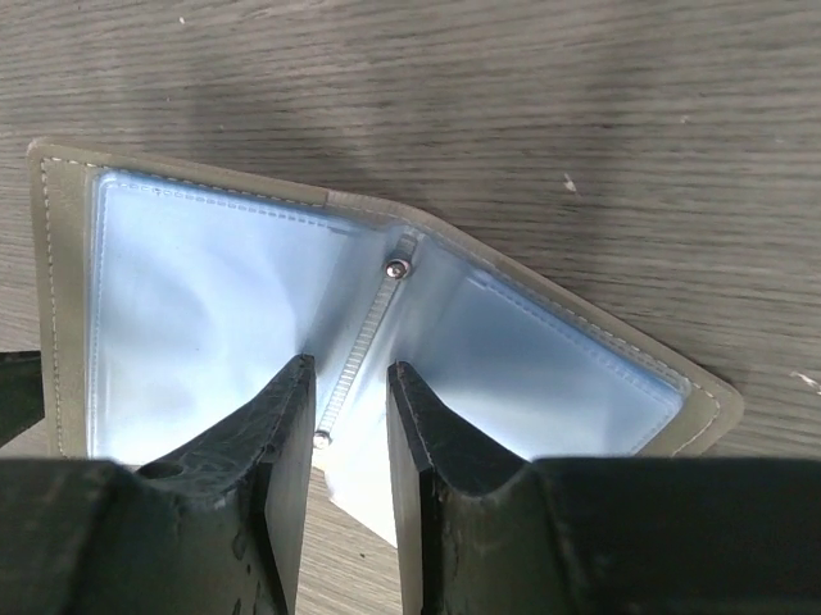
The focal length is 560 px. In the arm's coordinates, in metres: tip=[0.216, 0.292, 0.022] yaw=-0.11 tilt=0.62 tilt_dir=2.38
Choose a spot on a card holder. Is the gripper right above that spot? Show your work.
Card holder: pixel (200, 295)
Where the gripper would land: (351, 370)
Error right in the image ≈ -0.029 m
Error up in the image ≈ 0.025 m
Image right, in the arm's axes = (cos(yaw), sin(yaw)) = (cos(-0.11), sin(-0.11)) = (0.994, -0.110)
Image up, in the arm's axes = (-sin(yaw), cos(yaw)) = (0.110, 0.994)
Move = error right · image right + error up · image up = -0.029 · (0.994, -0.110) + 0.025 · (0.110, 0.994) = (-0.026, 0.028) m
Goal = tip + move = (0.216, 0.292) + (-0.026, 0.028) = (0.190, 0.320) m
Length of the move = √((-0.026)² + 0.028²) = 0.038 m
Lined up (within 0.02 m)? 0.038 ≥ 0.02, so no
